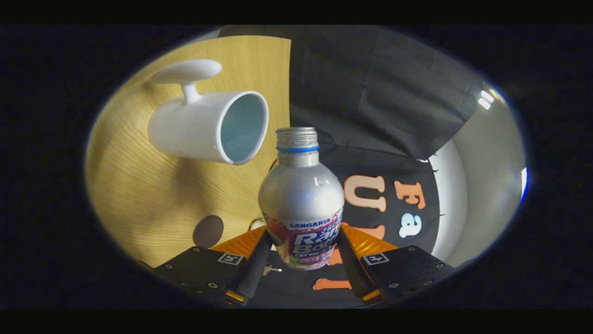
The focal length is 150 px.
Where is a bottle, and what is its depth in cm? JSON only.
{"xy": [301, 191], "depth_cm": 9.3}
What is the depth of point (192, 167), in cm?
17.9
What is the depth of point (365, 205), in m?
0.80
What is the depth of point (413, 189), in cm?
85.1
